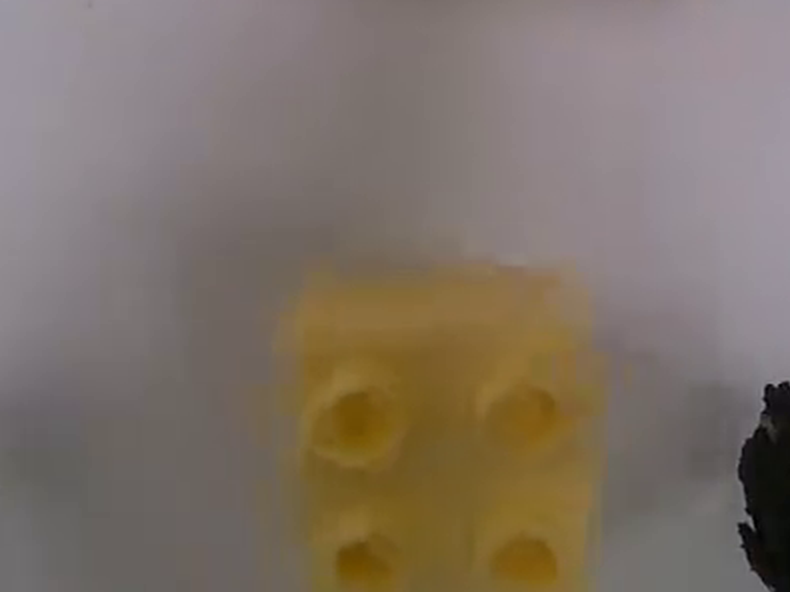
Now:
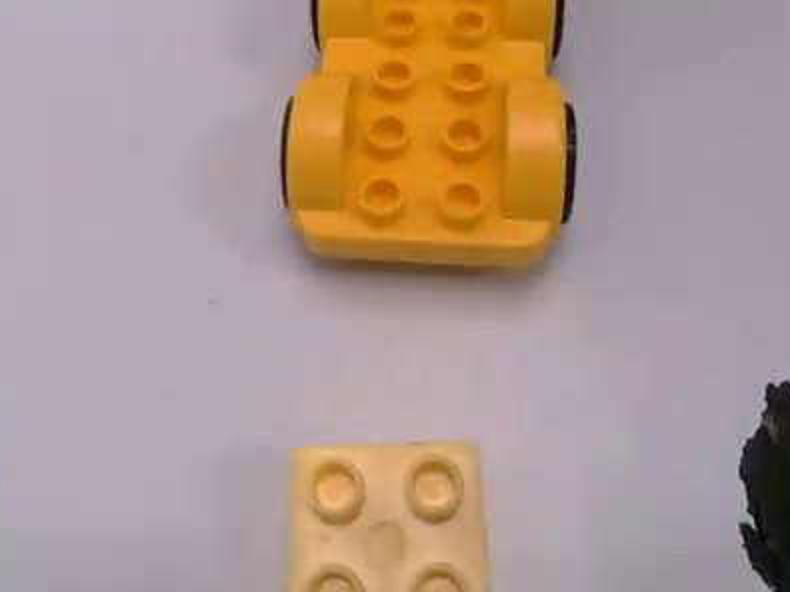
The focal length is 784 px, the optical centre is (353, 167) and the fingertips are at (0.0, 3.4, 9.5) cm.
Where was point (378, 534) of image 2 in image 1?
[430, 471]
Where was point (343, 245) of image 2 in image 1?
out of view
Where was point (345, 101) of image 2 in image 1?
out of view
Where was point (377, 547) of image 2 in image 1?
[429, 484]
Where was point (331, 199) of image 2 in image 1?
out of view
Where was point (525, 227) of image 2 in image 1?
out of view
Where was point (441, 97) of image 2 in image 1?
out of view
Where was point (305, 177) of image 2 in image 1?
out of view
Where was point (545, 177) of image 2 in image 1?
out of view
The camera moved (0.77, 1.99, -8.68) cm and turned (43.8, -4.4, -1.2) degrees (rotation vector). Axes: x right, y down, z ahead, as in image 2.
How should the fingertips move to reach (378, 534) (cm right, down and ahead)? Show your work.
Match in image 1: (430, 471)
Lens distortion: small
Corrected for the turn = (430, 471) rotated by (-43.8, 4.4, 1.2) degrees = (603, 1883)
Disparity in y = 1883 − 534 = 1349 px
Pixels from centre = 1883 − 167 = 1716 px
Depth = (focal length × move down − pixels from centre × move ahead) / disparity = (784 × 1.99 − 1716 × (-8.68)) / 1349 = (1560.16 − (-14894.88)) / 1349 = 16455.04 / 1349 = 12.2 cm
Right of the camera = (x − centre x) × depth / focal length = (378 − 353) × 12.2 / 784 = 0.4 cm
Down from the camera = (y − centre y) × depth / focal length = (534 − 167) × 12.2 / 784 = 5.7 cm
From the fingertips = (right, down, depth) − fingertips = (0.4, 5.7, 12.2) − (0.0, 3.4, 9.5) = (0.4, 2.3, 2.7) cm
Between the fingers? no
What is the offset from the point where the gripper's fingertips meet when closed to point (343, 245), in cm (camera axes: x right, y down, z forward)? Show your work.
Match in image 1: out of view, so can't triangulate
Estimated depth ≈ 15.8 cm
Right of the camera = (x − centre x) × depth / focal length = (343 − 353) × 15.8 / 784 = -0.2 cm
Down from the camera = (y − centre y) × depth / focal length = (245 − 167) × 15.8 / 784 = 1.6 cm
From the fingertips = (right, down, depth) − fingertips = (-0.2, 1.6, 15.8) − (0.0, 3.4, 9.5) = (-0.2, -1.8, 6.3) cm
Between the fingers? no
